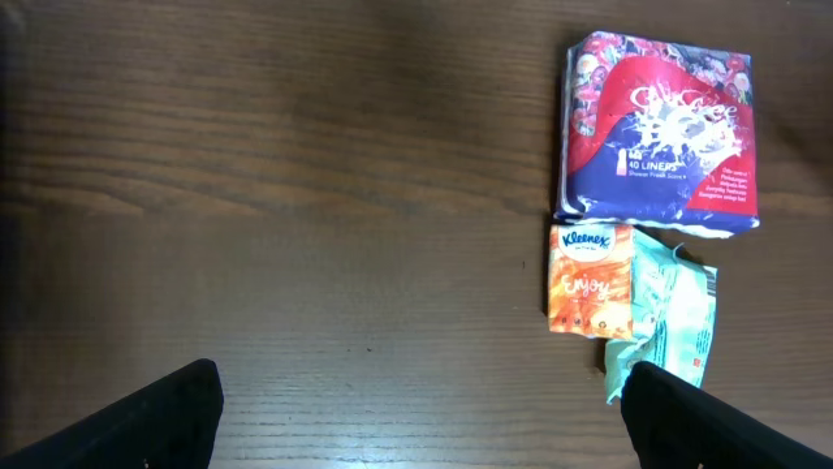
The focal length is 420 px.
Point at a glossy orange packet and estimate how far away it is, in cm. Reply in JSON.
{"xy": [591, 248], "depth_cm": 28.0}
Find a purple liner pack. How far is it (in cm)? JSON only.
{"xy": [657, 150], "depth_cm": 26.4}
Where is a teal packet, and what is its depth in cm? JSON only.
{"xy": [674, 284], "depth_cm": 28.5}
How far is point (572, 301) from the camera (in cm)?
28.2
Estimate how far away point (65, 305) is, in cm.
25.9
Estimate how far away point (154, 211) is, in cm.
27.1
